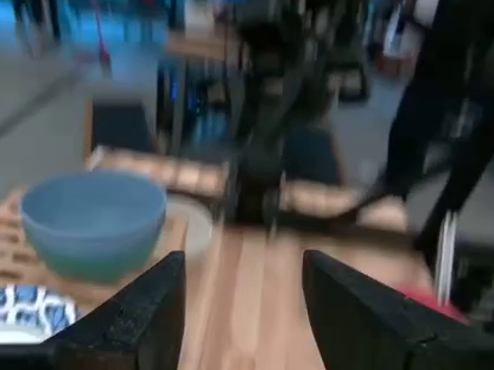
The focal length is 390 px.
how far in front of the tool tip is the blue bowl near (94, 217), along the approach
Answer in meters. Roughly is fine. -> 0.31 m forward.
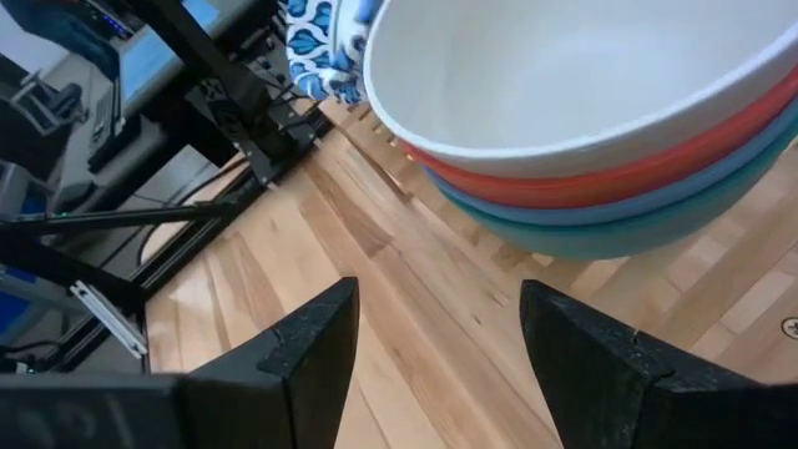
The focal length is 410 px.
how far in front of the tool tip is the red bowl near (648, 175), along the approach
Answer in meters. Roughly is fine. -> 0.02 m forward.
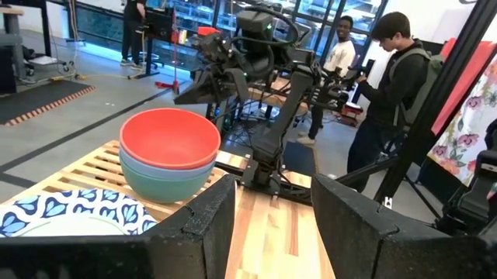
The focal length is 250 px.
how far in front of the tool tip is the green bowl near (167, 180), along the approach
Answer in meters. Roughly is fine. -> 0.22 m forward.
